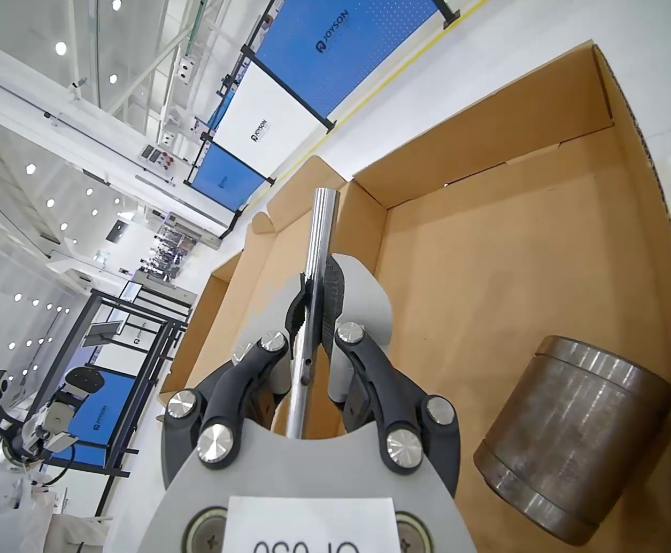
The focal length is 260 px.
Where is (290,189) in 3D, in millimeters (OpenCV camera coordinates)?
(-68, -121, 372)

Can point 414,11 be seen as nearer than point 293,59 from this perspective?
Yes

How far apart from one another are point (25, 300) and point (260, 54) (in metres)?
5.844

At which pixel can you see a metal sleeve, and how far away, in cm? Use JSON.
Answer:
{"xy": [570, 439], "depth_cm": 9.3}

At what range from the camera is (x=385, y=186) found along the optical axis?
0.940 ft

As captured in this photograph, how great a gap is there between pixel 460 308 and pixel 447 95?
1857mm

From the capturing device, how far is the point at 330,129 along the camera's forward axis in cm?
295.1

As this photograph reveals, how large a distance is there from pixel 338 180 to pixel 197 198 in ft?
15.585

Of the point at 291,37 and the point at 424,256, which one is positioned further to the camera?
the point at 291,37

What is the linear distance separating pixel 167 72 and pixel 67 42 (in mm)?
1536

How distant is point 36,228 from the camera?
4.195 metres

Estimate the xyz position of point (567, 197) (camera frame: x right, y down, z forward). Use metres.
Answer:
(0.157, -0.053, 0.176)

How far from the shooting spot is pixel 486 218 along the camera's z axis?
0.217 metres

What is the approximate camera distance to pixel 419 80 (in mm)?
1913

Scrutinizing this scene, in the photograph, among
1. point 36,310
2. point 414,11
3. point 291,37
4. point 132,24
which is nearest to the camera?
point 414,11

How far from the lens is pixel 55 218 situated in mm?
4390

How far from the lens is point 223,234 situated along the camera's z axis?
4754 millimetres

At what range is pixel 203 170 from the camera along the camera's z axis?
3.919 metres
